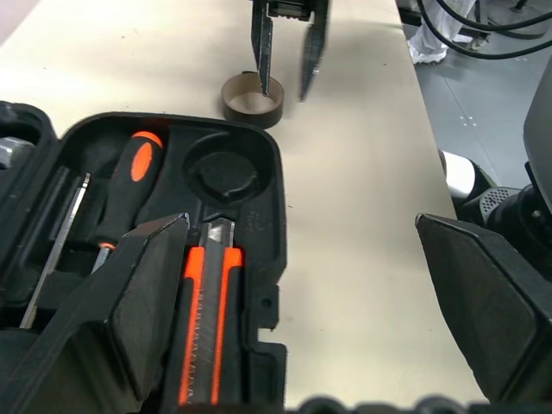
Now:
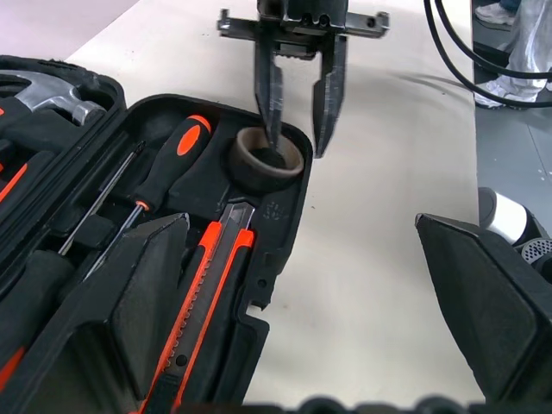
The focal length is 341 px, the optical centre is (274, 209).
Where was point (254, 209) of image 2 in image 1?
[233, 223]
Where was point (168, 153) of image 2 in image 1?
[122, 180]
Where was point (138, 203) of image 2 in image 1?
[102, 245]
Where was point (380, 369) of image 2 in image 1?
[399, 356]
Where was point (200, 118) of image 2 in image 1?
[148, 134]
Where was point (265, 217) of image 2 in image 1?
[248, 230]
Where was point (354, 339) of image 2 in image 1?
[367, 333]
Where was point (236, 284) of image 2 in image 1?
[238, 310]
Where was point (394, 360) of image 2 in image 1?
[409, 344]
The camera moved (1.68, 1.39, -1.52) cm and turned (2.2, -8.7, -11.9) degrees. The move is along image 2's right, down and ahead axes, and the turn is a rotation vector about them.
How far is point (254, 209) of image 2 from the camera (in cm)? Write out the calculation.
Same point in image 1: (233, 223)
Lens distortion: small
Corrected for the turn = (233, 223) rotated by (-2.2, 8.7, 11.9) degrees = (281, 233)
Shift in x = 281 - 254 = 27 px
Pixels from centre = 281 - 274 = 7 px
Depth = (focal length · move right - pixels from centre · move ahead) / shift = (341 · 1.68 - 7 · (-1.52)) / 27 = (572.88 - (-10.64)) / 27 = 583.52 / 27 = 21.6 cm
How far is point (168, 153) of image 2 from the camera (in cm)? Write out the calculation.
Same point in image 1: (122, 180)
Lens distortion: small
Corrected for the turn = (122, 180) rotated by (-2.2, 8.7, 11.9) degrees = (188, 170)
Shift in x = 188 - 168 = 20 px
Pixels from centre = 188 - 274 = -86 px
Depth = (focal length · move right - pixels from centre · move ahead) / shift = (341 · 1.68 - (-86) · (-1.52)) / 20 = (572.88 - 130.72) / 20 = 442.16 / 20 = 22.1 cm
